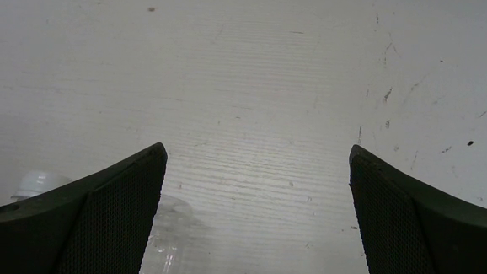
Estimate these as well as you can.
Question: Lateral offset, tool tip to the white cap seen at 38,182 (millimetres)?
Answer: Taken left-right from the claw, the white cap seen at 38,182 is located 169 millimetres to the left.

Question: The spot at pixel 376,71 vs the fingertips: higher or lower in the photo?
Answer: In the photo, the spot at pixel 376,71 appears higher than the fingertips.

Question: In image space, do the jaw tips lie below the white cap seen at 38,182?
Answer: No.

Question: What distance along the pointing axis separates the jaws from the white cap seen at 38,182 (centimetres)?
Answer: The remaining forward travel before the fingers are even with the white cap seen at 38,182 is 3.4 centimetres.

